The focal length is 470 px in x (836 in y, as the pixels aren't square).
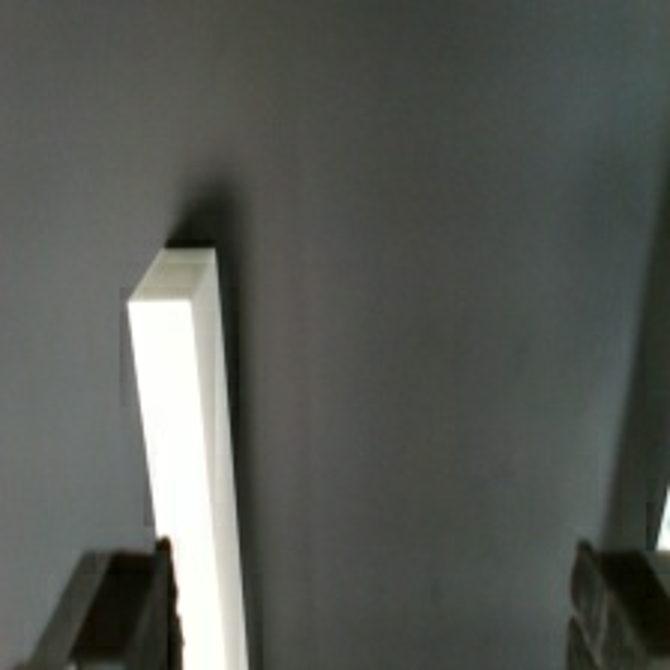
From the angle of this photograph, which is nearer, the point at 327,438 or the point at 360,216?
the point at 360,216

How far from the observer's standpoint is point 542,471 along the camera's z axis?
0.199m

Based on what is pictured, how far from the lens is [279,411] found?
196mm

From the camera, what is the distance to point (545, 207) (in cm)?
17.4

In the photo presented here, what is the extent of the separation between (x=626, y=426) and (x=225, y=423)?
16.3 centimetres

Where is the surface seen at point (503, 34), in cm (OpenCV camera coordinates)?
(5.6, -5.6, 16.1)

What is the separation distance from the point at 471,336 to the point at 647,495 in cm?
8.8

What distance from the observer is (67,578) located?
8.59 inches

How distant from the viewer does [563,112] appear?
0.166 m

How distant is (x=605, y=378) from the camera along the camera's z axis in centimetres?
18.9

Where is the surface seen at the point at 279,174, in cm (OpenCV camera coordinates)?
(-2.2, -3.2, 17.4)

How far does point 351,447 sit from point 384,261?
0.158 feet

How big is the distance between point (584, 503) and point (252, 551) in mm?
145

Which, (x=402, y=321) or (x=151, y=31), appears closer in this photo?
(x=151, y=31)

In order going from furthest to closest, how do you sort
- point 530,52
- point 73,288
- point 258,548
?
point 258,548, point 73,288, point 530,52

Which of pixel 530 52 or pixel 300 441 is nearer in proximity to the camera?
pixel 530 52

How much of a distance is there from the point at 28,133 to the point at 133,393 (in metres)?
0.066

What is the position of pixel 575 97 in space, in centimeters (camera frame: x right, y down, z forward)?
(8.2, -4.6, 16.5)

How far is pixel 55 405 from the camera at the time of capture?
19.8cm

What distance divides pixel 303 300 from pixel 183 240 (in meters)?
0.047

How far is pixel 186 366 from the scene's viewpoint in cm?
15.8

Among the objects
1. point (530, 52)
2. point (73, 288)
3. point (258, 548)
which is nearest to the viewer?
point (530, 52)

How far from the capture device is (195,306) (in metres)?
0.158
